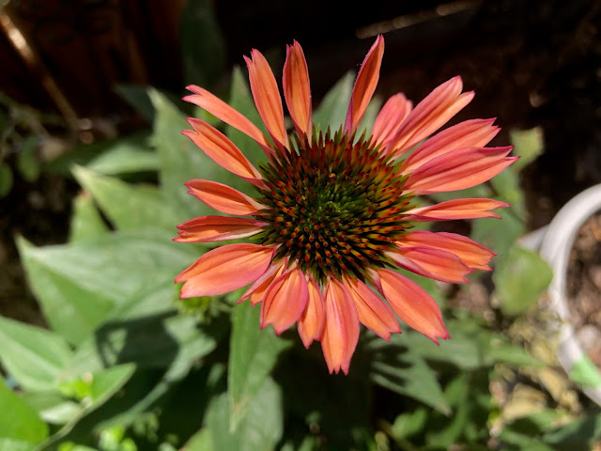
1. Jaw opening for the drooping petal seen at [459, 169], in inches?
0.4
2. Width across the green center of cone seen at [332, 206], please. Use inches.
1.5
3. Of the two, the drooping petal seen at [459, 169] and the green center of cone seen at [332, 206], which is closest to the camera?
drooping petal
